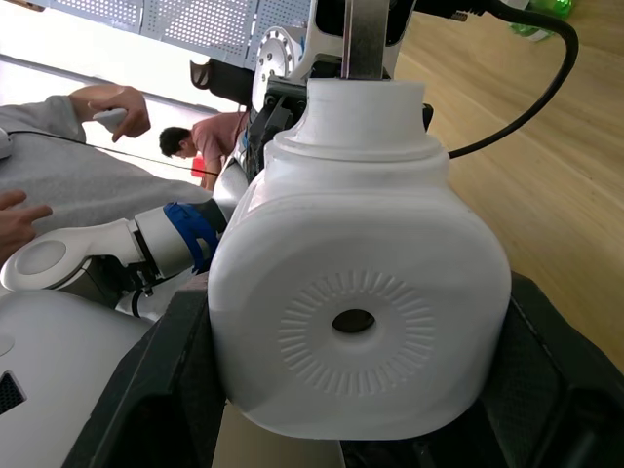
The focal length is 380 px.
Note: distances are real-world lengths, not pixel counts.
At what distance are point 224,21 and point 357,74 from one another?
155.0 cm

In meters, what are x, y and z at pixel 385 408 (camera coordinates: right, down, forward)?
(0.015, 0.037, 0.080)

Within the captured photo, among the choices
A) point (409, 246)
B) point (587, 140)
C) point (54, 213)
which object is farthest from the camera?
point (54, 213)

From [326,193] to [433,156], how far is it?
0.072ft

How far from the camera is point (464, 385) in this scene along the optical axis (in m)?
0.078

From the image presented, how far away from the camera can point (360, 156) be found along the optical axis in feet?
0.218

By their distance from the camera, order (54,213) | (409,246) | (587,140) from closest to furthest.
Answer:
(409,246) < (587,140) < (54,213)

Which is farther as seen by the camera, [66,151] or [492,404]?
[66,151]

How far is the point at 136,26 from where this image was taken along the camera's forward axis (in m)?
1.363

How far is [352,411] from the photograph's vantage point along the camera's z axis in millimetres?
81

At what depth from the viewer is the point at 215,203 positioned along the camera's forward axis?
1.186ft

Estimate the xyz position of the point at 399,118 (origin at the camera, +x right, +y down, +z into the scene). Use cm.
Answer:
(1.5, -2.1, 6.8)

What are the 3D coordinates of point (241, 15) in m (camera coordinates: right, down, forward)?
(-0.262, -0.804, 1.373)

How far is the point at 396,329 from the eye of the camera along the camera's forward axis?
0.073 m

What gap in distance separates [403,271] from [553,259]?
29.4 centimetres

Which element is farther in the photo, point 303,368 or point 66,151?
point 66,151

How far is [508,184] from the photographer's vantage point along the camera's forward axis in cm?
36.0

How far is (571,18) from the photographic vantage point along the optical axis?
324mm

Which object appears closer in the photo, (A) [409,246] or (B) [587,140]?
(A) [409,246]

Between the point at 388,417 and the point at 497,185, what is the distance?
34.7cm

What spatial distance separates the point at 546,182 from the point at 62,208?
0.768 metres

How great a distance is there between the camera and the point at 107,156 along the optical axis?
824 millimetres

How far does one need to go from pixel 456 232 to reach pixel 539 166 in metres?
0.322
